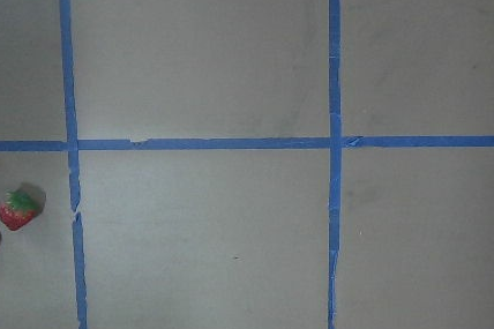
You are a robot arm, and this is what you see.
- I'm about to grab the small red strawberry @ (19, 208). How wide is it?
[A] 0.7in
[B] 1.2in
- B
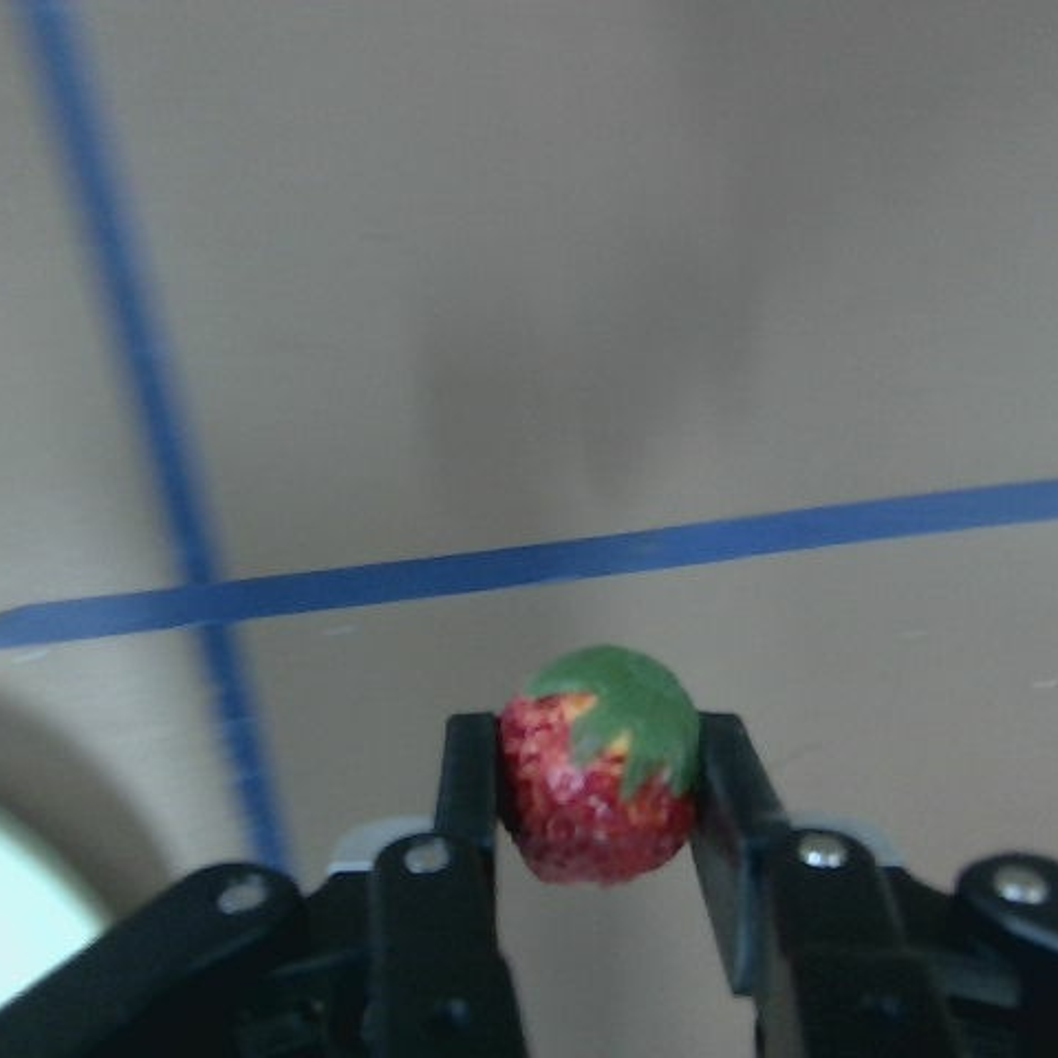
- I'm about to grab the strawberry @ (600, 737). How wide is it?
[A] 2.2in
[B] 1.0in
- B
